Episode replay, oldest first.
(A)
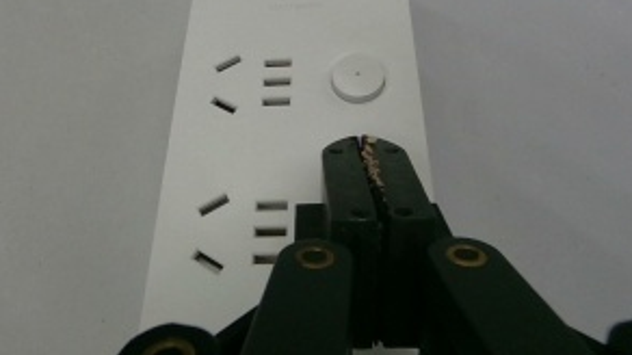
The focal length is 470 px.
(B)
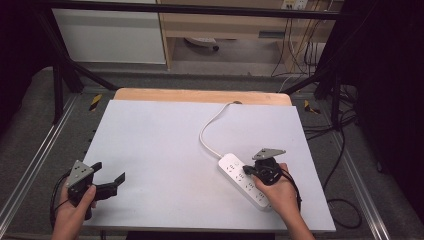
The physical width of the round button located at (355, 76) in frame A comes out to 0.6 inches.
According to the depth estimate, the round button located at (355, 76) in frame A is 4.8 inches from the camera.
